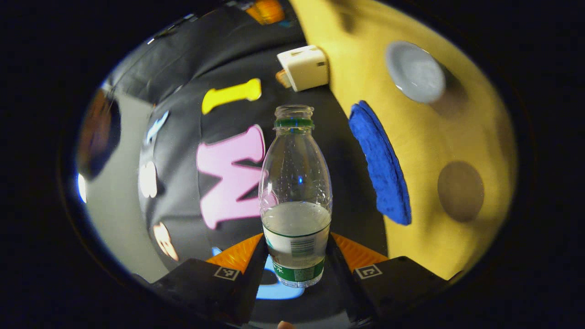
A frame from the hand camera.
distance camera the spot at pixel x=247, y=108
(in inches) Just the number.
19.1

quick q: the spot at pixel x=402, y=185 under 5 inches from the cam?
No

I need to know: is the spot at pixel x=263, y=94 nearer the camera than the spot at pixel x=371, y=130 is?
No

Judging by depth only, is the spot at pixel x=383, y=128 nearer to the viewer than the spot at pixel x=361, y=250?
No

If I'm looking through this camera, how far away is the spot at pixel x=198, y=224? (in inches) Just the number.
16.4

